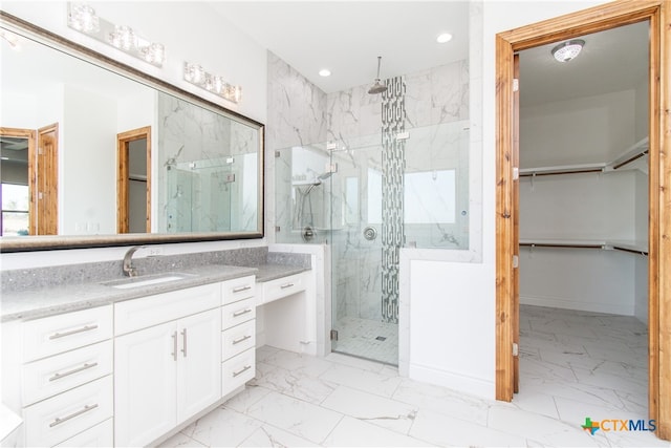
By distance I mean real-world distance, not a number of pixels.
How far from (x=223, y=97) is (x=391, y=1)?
5.20 feet

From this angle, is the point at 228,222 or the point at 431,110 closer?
the point at 228,222

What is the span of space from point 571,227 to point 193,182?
478cm

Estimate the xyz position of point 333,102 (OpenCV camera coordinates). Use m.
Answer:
(-0.02, -1.67, 4.08)

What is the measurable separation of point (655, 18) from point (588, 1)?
35 centimetres

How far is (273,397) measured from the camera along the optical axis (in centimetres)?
208

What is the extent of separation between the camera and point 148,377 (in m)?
1.50

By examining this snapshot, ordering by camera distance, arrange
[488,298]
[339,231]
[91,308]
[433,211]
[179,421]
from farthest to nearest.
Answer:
[339,231]
[433,211]
[488,298]
[179,421]
[91,308]

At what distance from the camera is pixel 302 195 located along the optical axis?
3193 mm

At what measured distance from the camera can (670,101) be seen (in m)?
1.63

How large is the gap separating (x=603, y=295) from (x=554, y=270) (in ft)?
1.97

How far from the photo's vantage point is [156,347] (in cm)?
154

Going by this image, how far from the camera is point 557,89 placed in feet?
12.3

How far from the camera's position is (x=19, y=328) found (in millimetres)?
1104

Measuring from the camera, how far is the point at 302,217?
10.3ft

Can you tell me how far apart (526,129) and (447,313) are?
3.65m

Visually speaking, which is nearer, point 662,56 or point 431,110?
point 662,56

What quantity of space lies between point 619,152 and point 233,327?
16.4ft

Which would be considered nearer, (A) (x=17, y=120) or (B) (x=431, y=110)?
(A) (x=17, y=120)

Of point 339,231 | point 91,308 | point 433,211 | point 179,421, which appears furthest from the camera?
point 339,231

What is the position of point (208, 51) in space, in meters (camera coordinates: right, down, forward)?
(-1.05, -1.42, 2.47)

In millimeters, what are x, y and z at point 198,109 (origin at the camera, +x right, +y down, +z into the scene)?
(-1102, -921, 2400)

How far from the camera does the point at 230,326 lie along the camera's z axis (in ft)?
6.34
